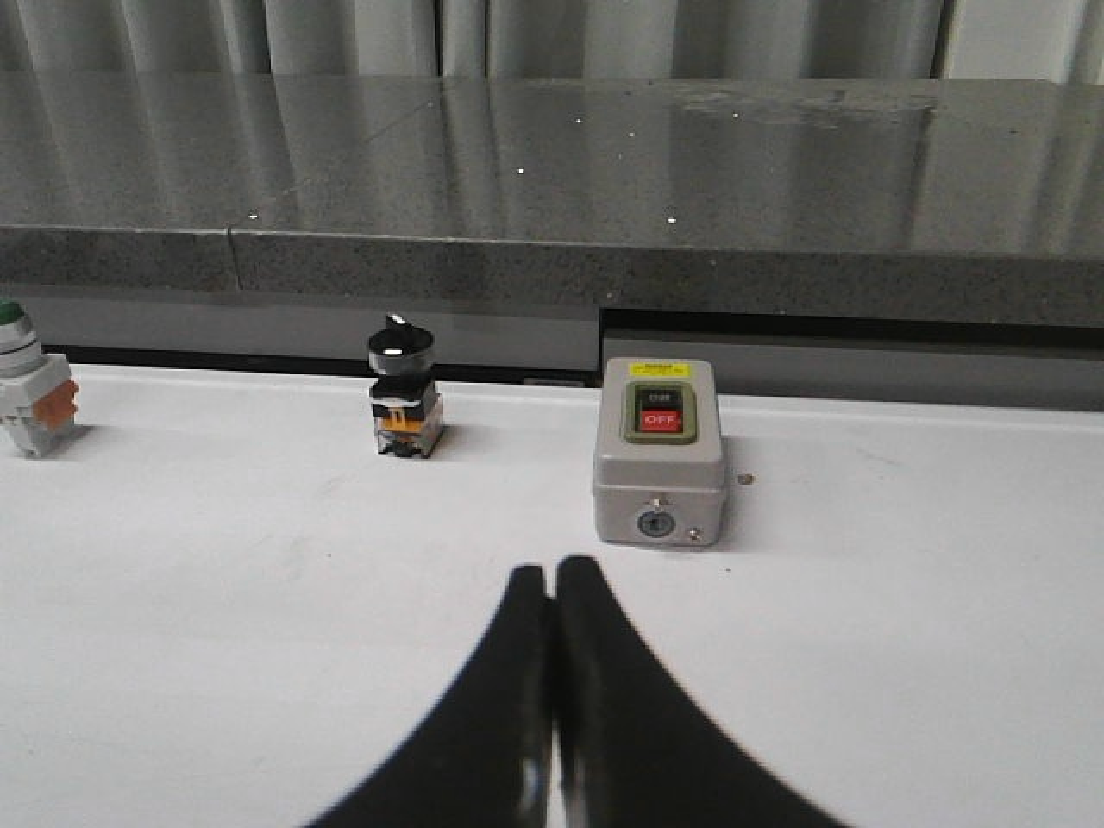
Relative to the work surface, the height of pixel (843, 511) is 0 centimetres.
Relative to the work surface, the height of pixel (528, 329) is 4 centimetres.
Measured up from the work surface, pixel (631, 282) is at 8 centimetres.
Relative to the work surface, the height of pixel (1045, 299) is 8 centimetres.
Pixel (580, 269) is 8 centimetres above the work surface.
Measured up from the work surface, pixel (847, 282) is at 8 centimetres.
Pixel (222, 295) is 5 centimetres above the work surface.
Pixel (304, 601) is 0 centimetres above the work surface.
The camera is 26 centimetres above the work surface.
